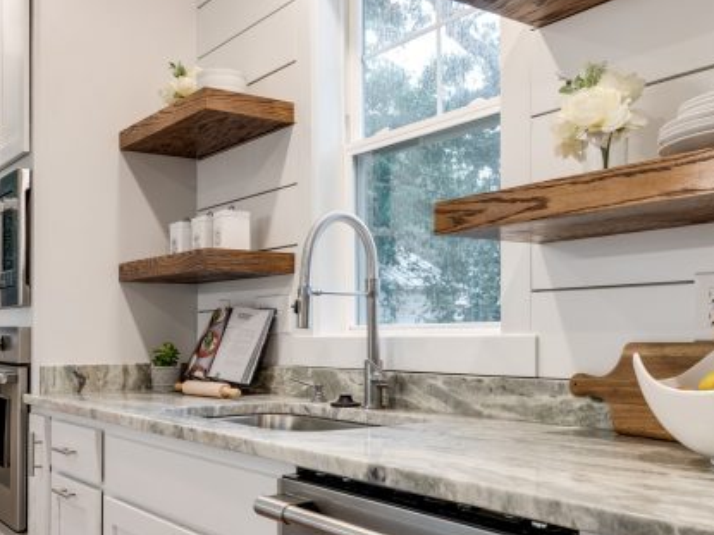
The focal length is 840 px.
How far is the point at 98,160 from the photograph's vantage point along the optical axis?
292cm

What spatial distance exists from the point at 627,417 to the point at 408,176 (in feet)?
3.39

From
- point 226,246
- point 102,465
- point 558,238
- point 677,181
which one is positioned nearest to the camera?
point 677,181

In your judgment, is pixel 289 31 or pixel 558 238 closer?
pixel 558 238

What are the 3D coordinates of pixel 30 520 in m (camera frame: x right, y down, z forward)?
(-1.04, 0.81, 2.68)

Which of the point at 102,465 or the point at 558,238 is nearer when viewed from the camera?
the point at 558,238

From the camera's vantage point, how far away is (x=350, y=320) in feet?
8.24

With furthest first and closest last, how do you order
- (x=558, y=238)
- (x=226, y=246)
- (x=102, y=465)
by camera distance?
(x=226, y=246) → (x=102, y=465) → (x=558, y=238)

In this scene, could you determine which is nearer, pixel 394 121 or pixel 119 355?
pixel 394 121

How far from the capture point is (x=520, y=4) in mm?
1673

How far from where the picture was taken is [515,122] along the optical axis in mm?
1843

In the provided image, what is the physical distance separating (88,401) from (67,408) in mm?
72

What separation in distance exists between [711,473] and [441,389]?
3.06 ft

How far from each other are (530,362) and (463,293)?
1.27 ft

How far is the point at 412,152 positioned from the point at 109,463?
1146 millimetres

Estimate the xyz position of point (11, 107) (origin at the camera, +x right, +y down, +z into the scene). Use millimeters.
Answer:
(-1219, -564, 2998)

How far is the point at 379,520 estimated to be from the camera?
120cm

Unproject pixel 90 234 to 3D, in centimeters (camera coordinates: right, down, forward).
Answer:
(-91, -11, 288)

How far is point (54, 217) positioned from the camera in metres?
2.81

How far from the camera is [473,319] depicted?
209 centimetres

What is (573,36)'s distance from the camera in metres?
1.73

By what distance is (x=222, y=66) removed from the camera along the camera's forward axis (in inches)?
117

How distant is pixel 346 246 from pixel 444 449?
49.2 inches
